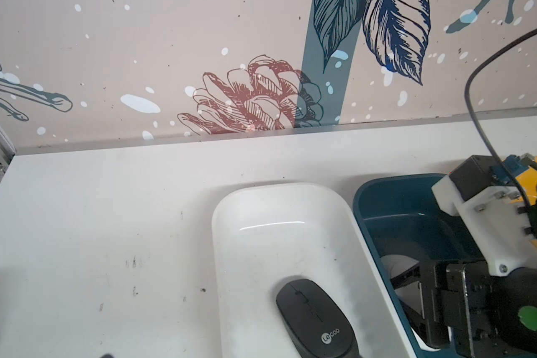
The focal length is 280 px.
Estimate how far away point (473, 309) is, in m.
0.208
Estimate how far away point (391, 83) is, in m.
0.507
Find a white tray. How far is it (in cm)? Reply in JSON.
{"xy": [287, 233], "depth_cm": 38.4}
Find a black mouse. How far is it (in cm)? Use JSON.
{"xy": [318, 325], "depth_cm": 28.5}
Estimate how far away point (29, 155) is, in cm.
49.4
